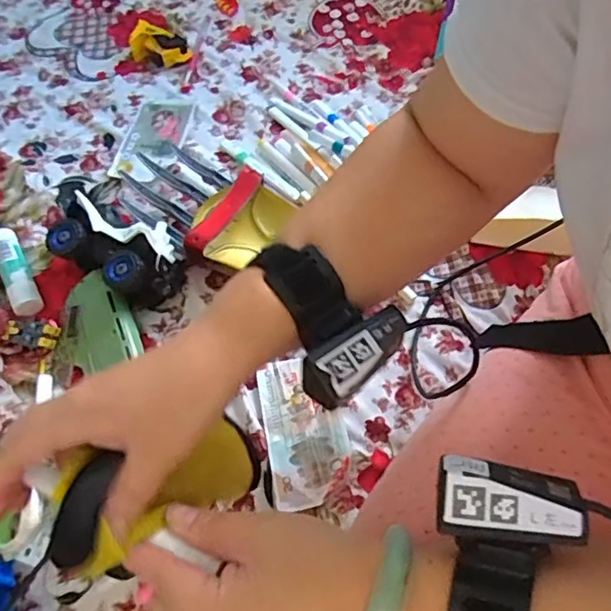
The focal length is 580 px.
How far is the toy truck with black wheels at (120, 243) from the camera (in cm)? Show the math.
Edge pixels: (57, 201), (185, 273)
Actual size ≈ 13.9 cm
Apparent size = √((185 − 57)² + (273 − 201)²) = 147 px
Distance = focal length × actual size ÷ apparent size = 580 × 13.9 ÷ 147 = 54.8 cm
